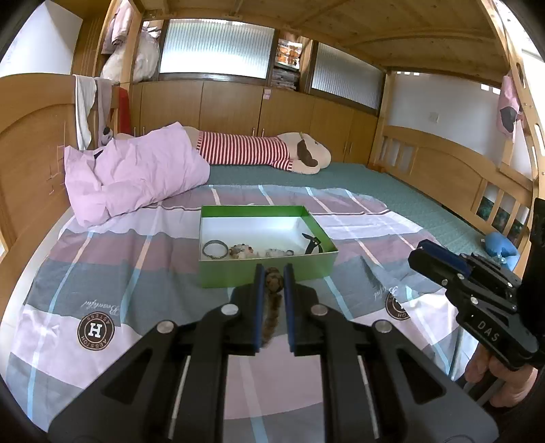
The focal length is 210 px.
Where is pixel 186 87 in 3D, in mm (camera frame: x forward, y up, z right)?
(988, 760, -509)

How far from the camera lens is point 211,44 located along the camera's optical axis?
3.085 ft

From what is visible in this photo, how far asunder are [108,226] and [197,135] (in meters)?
0.71

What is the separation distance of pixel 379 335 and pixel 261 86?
138.7 cm

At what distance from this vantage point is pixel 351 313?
1.159 ft

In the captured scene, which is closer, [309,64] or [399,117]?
[309,64]

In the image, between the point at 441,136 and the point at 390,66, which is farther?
the point at 390,66

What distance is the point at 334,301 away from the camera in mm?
381

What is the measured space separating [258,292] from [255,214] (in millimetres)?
455

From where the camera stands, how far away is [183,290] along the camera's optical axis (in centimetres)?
34.7

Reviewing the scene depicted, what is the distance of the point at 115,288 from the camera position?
0.988 ft

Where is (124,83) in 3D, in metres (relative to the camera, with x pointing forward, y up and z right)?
(0.776, 0.746, -0.832)

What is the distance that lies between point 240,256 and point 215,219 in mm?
130

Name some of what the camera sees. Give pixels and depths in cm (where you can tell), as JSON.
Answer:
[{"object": "grey ring-shaped bangle", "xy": [215, 249]}, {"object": "black clip", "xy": [312, 243], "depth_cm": 42.6}, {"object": "beads", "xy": [273, 300], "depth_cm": 11.7}, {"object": "green box", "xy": [266, 269]}]

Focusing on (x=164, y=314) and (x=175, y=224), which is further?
(x=175, y=224)

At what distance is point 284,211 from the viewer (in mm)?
564

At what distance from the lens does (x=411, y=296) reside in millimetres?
385

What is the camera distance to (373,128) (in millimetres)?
1558
